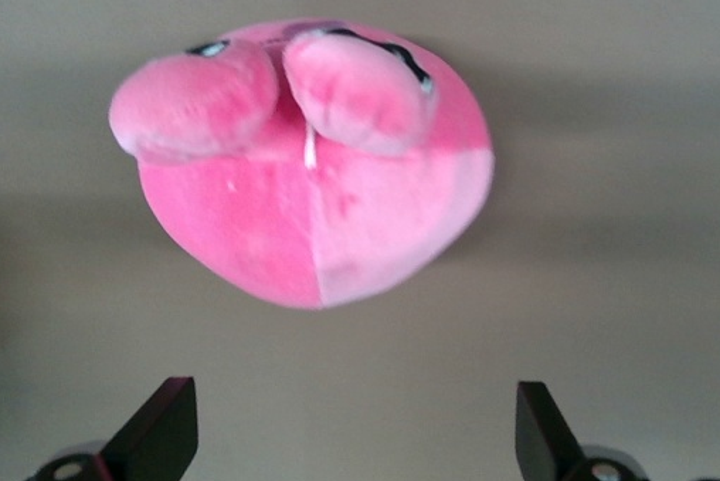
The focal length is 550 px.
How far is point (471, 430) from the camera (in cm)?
45.2
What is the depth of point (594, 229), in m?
0.389
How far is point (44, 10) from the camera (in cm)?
34.1
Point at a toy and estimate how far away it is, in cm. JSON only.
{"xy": [315, 153], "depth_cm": 21.8}
